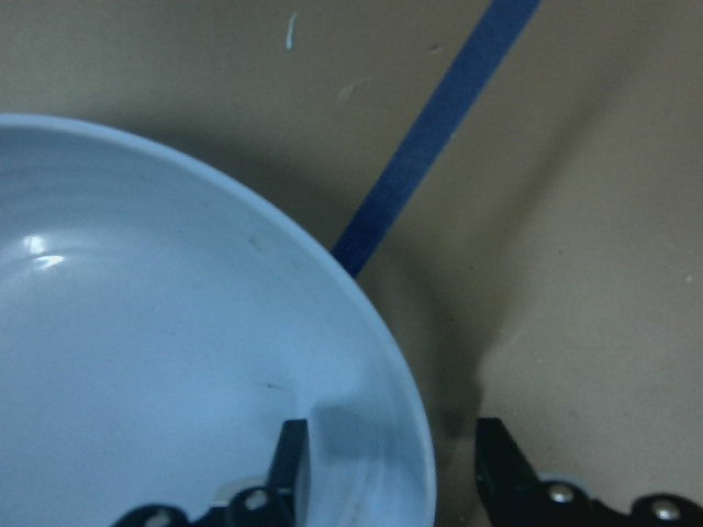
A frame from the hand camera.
[INFO] the surface at (x=300, y=363)–the surface at (x=654, y=436) distance: 108 millimetres.
[INFO] the surface at (x=499, y=323)–the surface at (x=350, y=159) distance: 62 millimetres.
[INFO] the surface at (x=576, y=32) depth: 120 millimetres.
[INFO] depth of the surface at (x=404, y=36): 124 millimetres.
